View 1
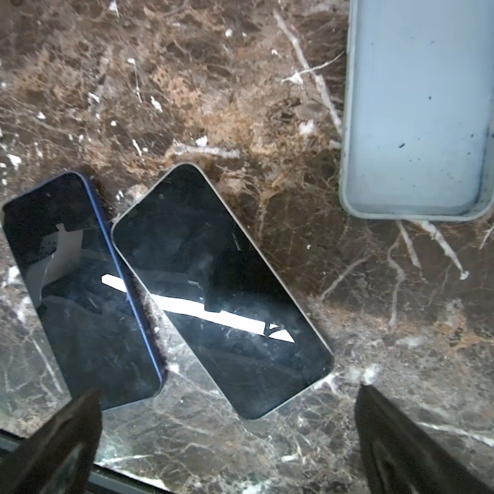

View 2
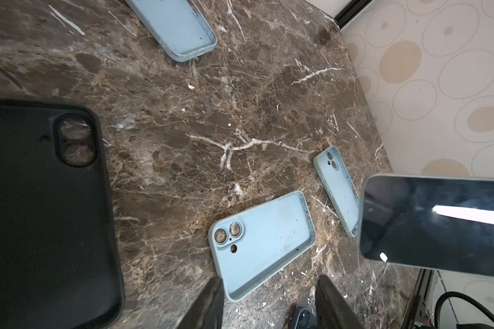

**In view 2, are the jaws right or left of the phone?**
left

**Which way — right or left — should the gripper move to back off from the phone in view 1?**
right

